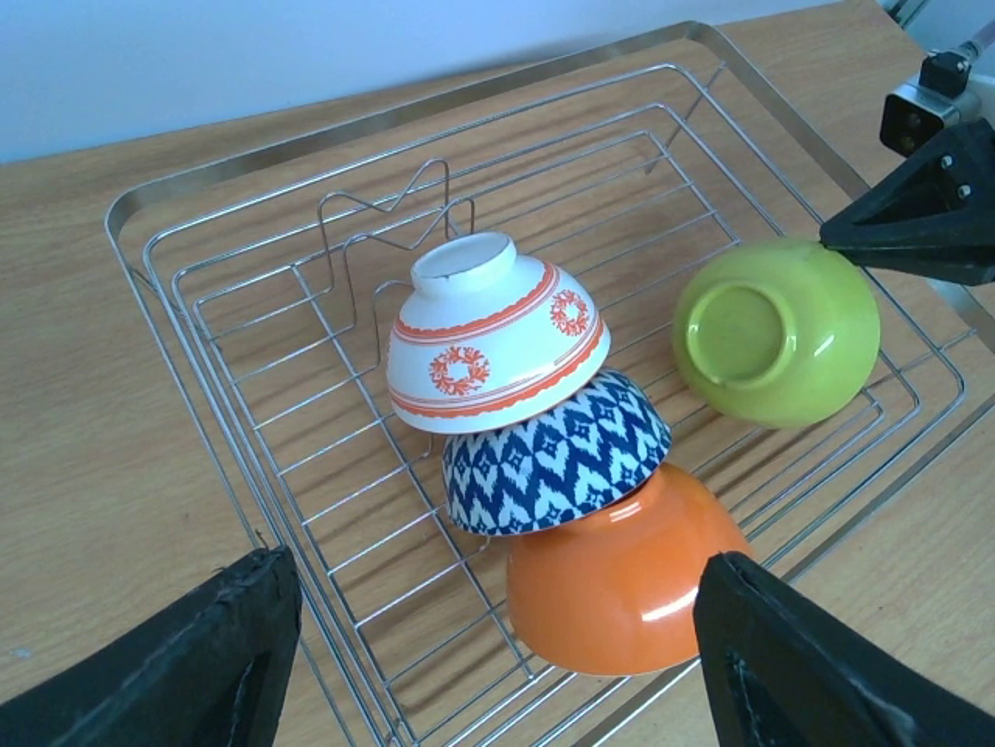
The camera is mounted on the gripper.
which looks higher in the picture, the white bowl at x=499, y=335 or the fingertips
The white bowl at x=499, y=335.
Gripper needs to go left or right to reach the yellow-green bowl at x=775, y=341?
right
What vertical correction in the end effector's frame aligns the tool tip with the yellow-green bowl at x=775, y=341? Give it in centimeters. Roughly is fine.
down by 5
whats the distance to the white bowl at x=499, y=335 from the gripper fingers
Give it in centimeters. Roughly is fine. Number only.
17
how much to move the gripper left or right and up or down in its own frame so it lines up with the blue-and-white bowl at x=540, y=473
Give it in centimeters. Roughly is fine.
right by 2; down by 7
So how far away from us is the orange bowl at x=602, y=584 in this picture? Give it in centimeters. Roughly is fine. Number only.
24
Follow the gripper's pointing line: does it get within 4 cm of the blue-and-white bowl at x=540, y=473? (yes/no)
No.
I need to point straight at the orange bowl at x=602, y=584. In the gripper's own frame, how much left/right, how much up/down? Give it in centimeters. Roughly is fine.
right by 4; down by 11
